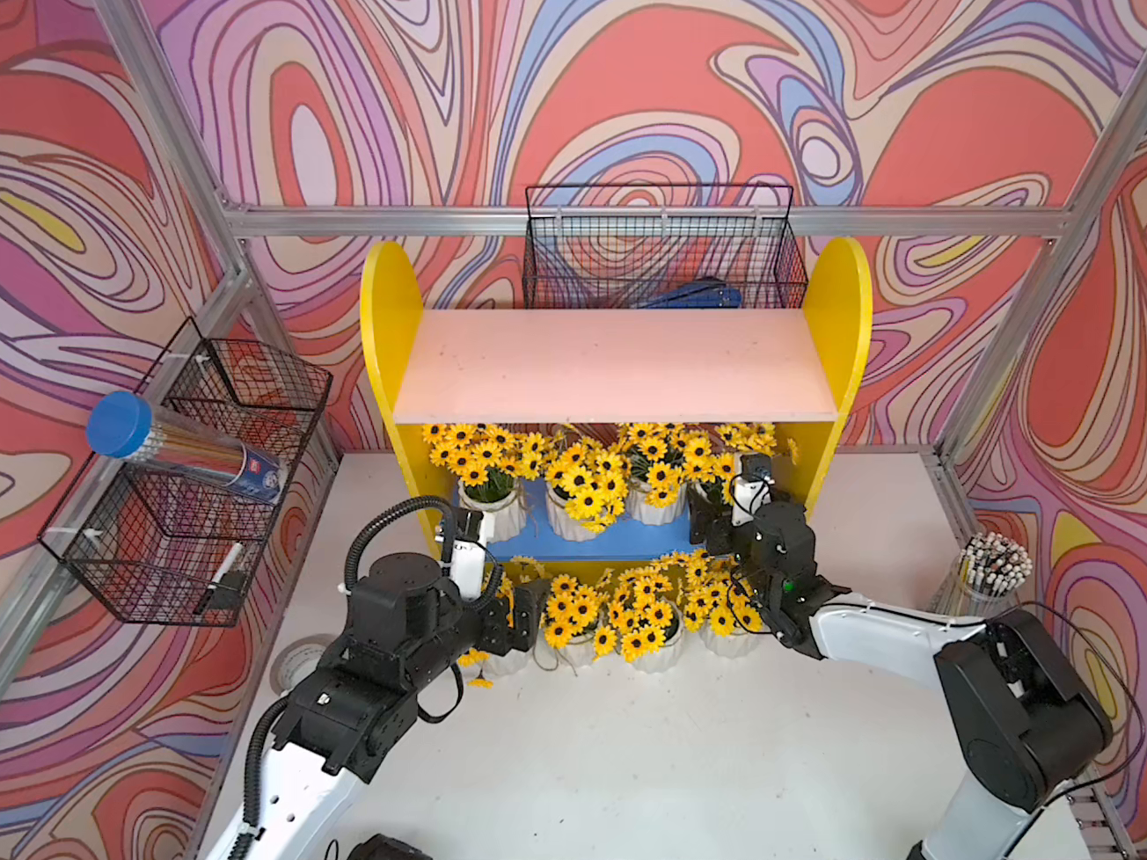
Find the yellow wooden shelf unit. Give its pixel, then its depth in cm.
(547, 435), 90.4 cm
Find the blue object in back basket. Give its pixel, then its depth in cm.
(708, 294), 90.3 cm
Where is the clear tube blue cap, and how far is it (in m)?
(122, 426), 0.640 m
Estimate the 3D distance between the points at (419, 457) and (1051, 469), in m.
0.927
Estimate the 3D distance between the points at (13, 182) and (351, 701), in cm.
59.1
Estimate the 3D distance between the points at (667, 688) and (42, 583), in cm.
71.7
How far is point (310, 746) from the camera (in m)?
0.470
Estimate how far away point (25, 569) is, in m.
0.607
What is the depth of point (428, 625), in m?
0.536
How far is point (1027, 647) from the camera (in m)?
0.506
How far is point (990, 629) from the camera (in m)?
0.534
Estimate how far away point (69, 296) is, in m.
0.665
